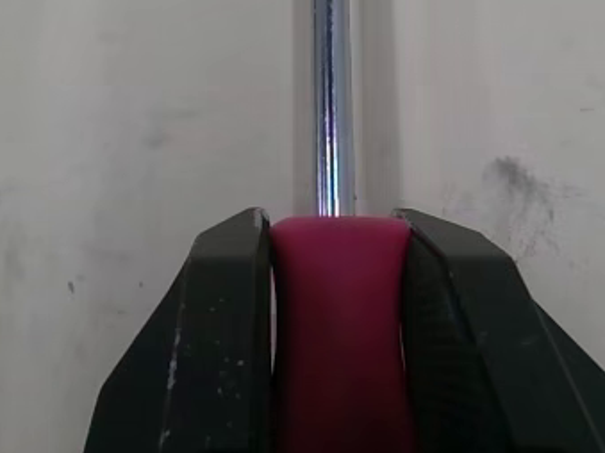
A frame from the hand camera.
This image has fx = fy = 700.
the screwdriver at pixel (329,66) / point (430,177) distance	23 mm
camera range gap point (430,177) over point (404,420)	23 mm
point (300,104) → point (404,420) length	52 mm
more remote of point (379,375) and point (125,232)	point (125,232)
distance camera to the screwdriver at pixel (329,66)	104 mm
